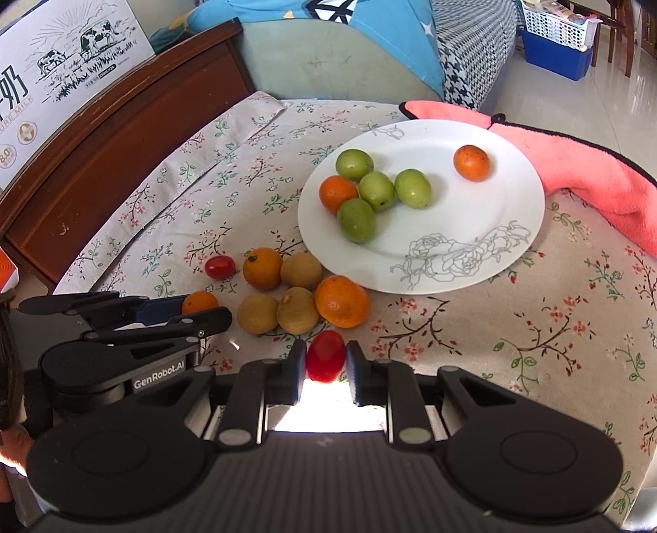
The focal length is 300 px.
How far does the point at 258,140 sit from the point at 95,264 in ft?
0.913

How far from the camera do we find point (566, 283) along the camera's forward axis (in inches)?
6.53

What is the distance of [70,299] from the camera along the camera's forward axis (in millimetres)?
159

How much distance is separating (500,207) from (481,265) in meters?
0.062

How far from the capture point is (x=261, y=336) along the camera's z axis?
0.683 ft

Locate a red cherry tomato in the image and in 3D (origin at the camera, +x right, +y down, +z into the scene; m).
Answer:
(325, 356), at (0.001, 0.035, 0.132)

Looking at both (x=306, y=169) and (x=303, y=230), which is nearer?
(x=303, y=230)

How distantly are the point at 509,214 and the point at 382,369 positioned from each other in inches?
6.48

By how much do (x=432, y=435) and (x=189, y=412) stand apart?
0.056 meters

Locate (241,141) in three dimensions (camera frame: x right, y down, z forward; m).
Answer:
(-0.121, -0.198, 0.408)

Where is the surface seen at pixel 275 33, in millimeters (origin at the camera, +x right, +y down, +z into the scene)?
(-72, -366, 349)

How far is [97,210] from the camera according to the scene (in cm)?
31.5

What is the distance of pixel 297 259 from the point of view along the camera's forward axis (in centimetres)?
21.0

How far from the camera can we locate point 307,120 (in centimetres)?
39.3

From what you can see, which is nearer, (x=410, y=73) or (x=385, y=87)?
(x=410, y=73)

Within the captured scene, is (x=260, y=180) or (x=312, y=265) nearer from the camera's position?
(x=312, y=265)

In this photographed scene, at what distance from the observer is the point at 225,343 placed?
214 millimetres

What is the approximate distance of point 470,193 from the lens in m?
0.219
